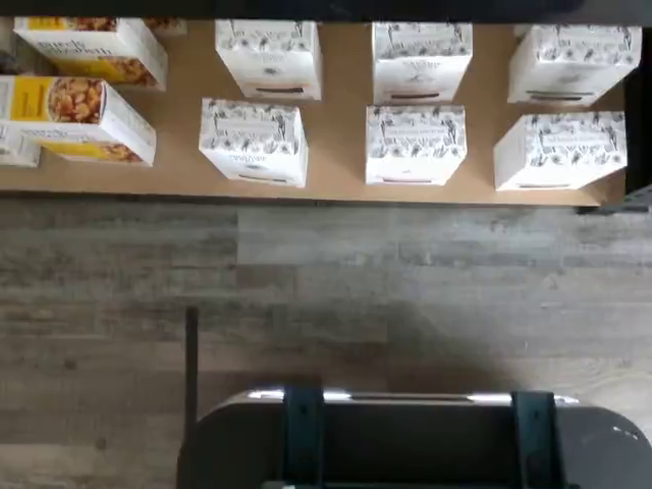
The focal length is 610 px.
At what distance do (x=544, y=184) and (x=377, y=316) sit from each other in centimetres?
32.1

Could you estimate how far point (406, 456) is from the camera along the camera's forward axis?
2.042 ft

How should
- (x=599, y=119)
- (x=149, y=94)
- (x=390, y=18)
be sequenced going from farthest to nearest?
(x=149, y=94), (x=599, y=119), (x=390, y=18)

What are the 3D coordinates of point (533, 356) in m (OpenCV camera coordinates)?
(0.311, 0.157, 0.966)

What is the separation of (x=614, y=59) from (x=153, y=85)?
2.101ft

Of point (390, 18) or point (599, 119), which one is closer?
point (390, 18)

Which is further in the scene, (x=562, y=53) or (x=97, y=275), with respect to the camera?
(x=97, y=275)

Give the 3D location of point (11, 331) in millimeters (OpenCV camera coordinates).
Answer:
(-525, 123, 1005)

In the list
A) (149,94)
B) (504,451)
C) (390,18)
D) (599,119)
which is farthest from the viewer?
(149,94)

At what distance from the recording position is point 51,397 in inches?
39.14

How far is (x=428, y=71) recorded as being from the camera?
0.803 meters

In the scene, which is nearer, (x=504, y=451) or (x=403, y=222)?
(x=504, y=451)

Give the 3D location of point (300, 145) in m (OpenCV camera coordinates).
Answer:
(-0.044, -0.141, 0.783)

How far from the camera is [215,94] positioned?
0.951 metres

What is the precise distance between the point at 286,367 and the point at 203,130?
40.8cm

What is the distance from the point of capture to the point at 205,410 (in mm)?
984

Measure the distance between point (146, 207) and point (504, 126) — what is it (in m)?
0.583

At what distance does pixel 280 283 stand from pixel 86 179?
0.339 metres

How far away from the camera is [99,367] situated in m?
0.995

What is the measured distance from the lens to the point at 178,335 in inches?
39.11

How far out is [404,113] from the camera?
753 mm

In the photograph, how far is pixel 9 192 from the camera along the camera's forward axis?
1020 millimetres

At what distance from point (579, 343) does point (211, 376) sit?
583 mm
